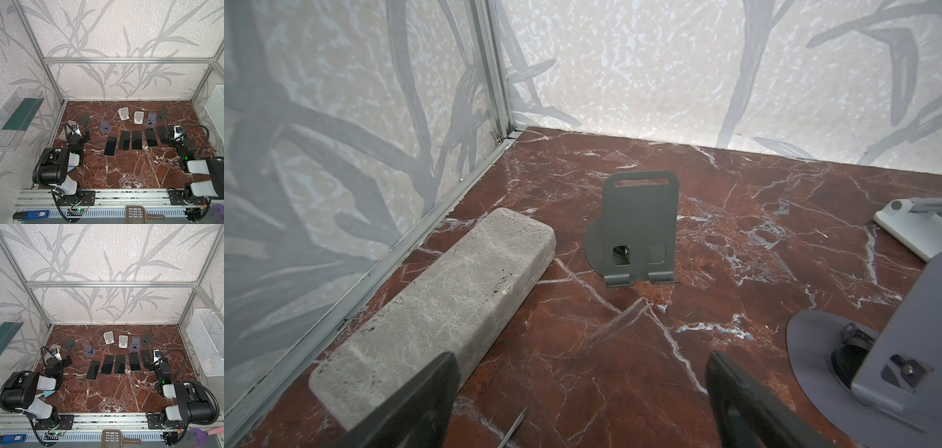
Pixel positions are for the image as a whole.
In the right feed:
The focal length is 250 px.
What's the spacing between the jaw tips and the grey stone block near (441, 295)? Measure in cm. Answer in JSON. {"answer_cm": 12.3}
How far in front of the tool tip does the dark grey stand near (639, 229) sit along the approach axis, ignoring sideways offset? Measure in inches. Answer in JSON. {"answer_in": 4.4}
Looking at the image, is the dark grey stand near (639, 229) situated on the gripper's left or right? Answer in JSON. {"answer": "right"}
